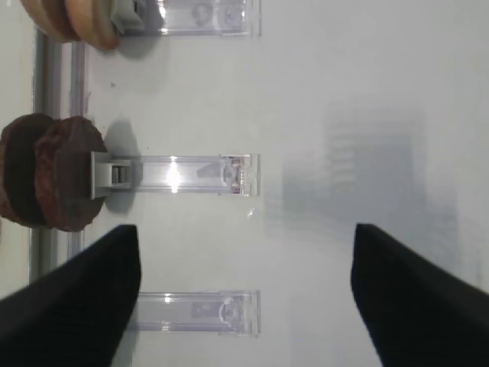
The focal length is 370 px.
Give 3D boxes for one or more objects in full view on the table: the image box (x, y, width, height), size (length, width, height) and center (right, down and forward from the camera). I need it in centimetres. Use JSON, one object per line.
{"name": "clear plastic rail", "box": [92, 152, 168, 46], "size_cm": [13.6, 3.6, 4.3], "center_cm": [-5.6, -0.8, 32.6]}

